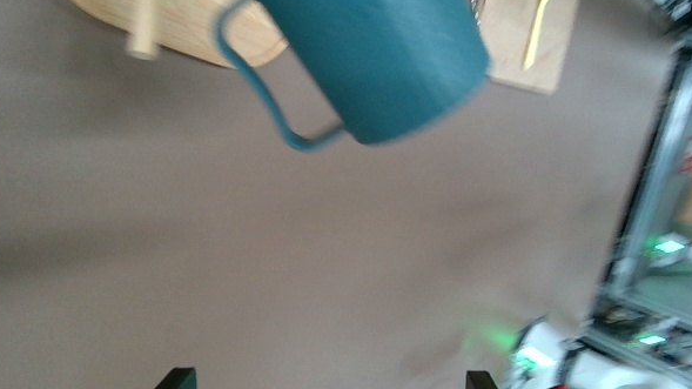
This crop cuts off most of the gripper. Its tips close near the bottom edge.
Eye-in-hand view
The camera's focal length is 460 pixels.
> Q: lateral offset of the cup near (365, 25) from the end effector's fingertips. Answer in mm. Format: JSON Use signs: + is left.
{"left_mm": -12}
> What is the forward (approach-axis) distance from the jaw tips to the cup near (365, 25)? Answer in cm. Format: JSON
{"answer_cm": 1.9}
